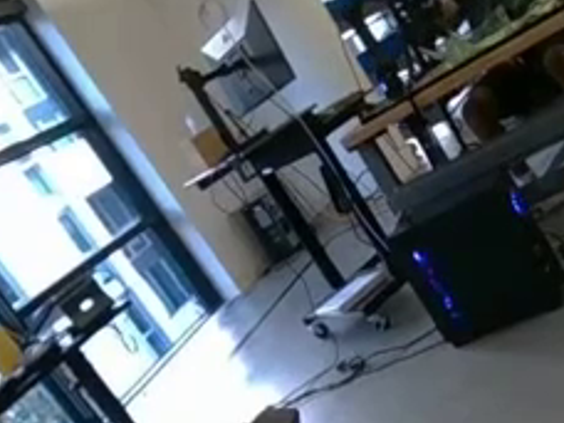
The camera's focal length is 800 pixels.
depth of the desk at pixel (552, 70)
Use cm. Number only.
258.4
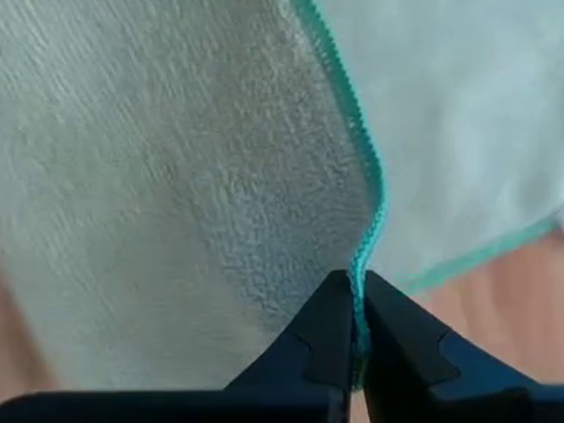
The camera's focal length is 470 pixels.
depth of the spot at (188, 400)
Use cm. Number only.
3.6
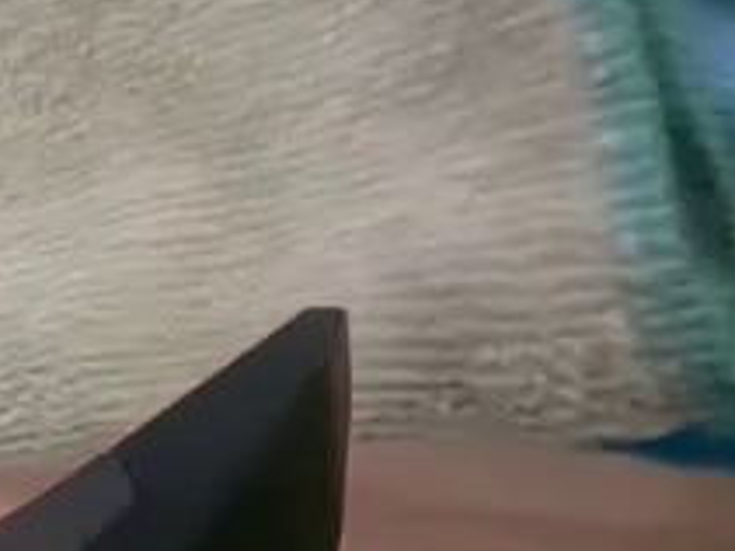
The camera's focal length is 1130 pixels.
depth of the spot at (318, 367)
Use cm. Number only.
9.3
